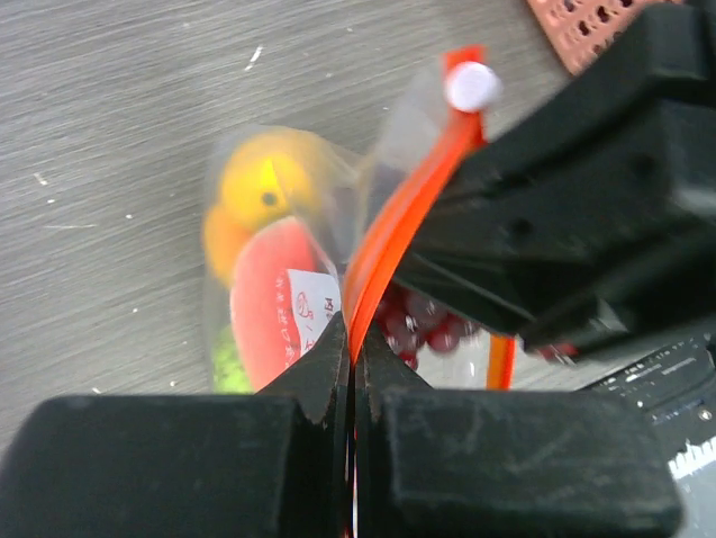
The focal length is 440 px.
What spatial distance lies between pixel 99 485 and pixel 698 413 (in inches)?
22.34

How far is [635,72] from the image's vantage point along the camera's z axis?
0.092m

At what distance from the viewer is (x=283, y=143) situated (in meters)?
0.351

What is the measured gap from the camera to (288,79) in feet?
1.176

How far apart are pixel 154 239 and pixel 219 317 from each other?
8.0 cm

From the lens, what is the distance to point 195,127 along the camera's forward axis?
34.7cm

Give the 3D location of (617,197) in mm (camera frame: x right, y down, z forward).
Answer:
(53, -15, 90)

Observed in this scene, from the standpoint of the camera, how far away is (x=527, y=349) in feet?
0.521

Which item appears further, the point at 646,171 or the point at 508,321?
the point at 508,321

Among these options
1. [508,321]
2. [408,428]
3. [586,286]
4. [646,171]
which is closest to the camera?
[408,428]

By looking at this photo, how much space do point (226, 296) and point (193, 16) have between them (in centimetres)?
22.1

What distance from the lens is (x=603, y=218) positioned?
92 mm

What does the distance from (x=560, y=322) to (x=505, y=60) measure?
0.336m

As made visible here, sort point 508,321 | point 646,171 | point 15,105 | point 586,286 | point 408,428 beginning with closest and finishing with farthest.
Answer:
point 408,428, point 646,171, point 586,286, point 508,321, point 15,105

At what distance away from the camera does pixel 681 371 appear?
441 mm

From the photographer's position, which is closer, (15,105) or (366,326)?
(366,326)

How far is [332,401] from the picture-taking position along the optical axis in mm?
78

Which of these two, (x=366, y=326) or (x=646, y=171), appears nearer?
(x=646, y=171)

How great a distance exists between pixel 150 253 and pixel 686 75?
34.5 centimetres

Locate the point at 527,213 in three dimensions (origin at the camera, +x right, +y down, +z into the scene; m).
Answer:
(0.043, -0.014, 0.112)

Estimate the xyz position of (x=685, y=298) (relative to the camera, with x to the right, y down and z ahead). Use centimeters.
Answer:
(7.7, 0.7, 10.3)

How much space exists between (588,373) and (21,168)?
0.514m

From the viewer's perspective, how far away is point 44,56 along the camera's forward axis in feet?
1.066
